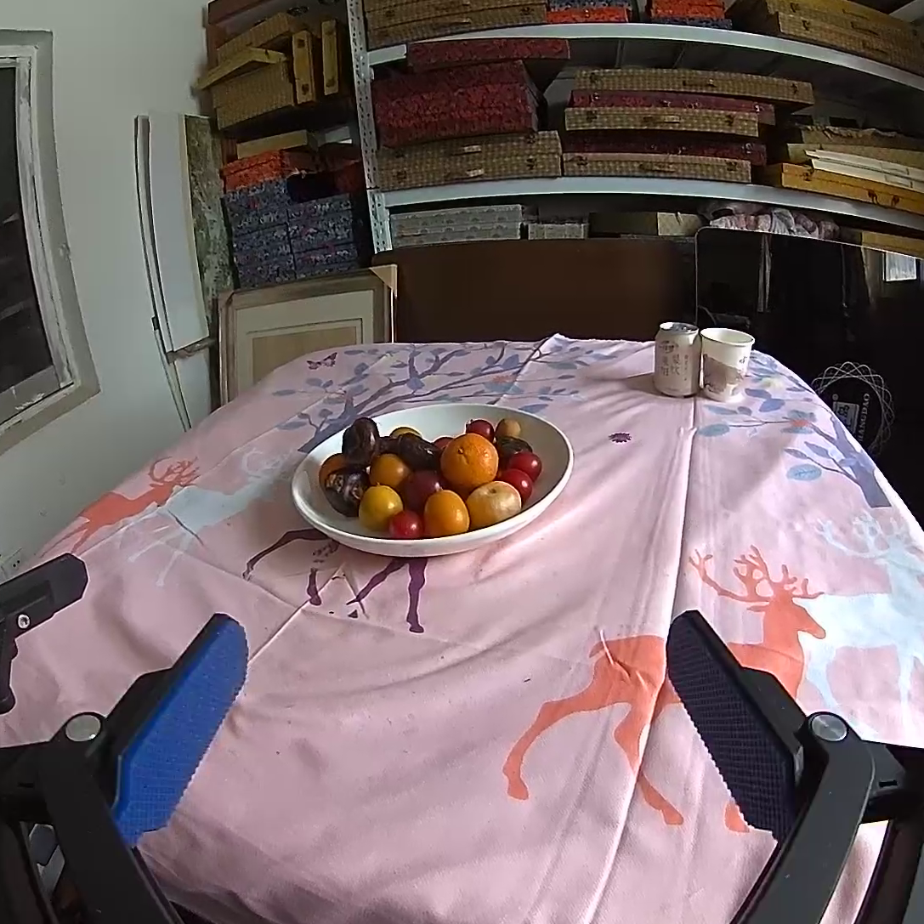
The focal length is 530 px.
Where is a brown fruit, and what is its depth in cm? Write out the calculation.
Position in the image: (490, 502)
Opposite edges: (468, 513), (518, 492)
Apparent size = sqrt((518 - 468)^2 + (513 - 492)^2) = 54 px
True size: about 4.2 cm
Distance from the camera = focal length * true size / apparent size = 530 * 4.2 / 54 = 41.2 cm
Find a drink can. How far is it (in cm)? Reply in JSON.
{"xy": [678, 342], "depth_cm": 61.7}
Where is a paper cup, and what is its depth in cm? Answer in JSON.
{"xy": [726, 349], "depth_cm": 58.2}
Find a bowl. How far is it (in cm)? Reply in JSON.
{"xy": [447, 418], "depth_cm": 58.1}
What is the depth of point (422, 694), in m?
0.287
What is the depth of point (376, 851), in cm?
18.9
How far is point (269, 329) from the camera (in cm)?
158.6
